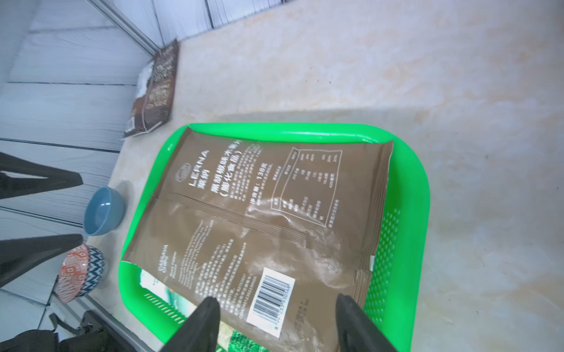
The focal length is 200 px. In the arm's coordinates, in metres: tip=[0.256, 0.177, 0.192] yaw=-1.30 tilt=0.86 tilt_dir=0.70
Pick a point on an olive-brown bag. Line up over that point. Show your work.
Olive-brown bag: at (259, 219)
Going straight down, the gripper lands at: (325, 279)
Offset right in the picture ≈ -0.062 m
Offset up in the picture ≈ 0.052 m
Picture right, in the arm's axes = (cos(yaw), sin(yaw)) = (cos(-1.30), sin(-1.30)) = (0.267, -0.964)
Picture up, in the arm's axes = (-sin(yaw), cos(yaw)) = (0.964, 0.267)
Move = offset right × picture right + offset up × picture up = -0.062 × (0.267, -0.964) + 0.052 × (0.964, 0.267) = (0.034, 0.074) m
New position = tip + move = (0.256, 0.177) + (0.034, 0.074) = (0.290, 0.251) m
Length of the move = √(0.034² + 0.074²) = 0.081 m
Lined up before the move (within 0.02 m)? 0.081 ≥ 0.02, so no
